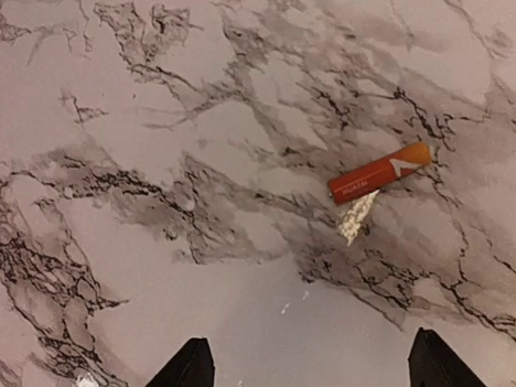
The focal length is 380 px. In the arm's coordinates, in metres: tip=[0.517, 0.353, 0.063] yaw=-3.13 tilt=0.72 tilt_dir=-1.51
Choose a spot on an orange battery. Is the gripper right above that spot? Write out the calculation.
Orange battery: at (359, 182)
Going straight down, the gripper lands at: (314, 323)
Error right in the image ~ 0.018 m
Error up in the image ~ 0.055 m
Image right, in the arm's axes = (cos(yaw), sin(yaw)) = (cos(-3.13), sin(-3.13)) = (-1.000, -0.012)
Image up, in the arm's axes = (-sin(yaw), cos(yaw)) = (0.012, -1.000)
Move = error right * image right + error up * image up = 0.018 * (-1.000, -0.012) + 0.055 * (0.012, -1.000) = (-0.017, -0.055) m
Target = tip + move = (0.517, 0.353) + (-0.017, -0.055) = (0.500, 0.298) m
Distance to move = sqrt((-0.017)**2 + (-0.055)**2) = 0.058 m
Lined up (within 0.02 m)? 0.058 >= 0.02, so no
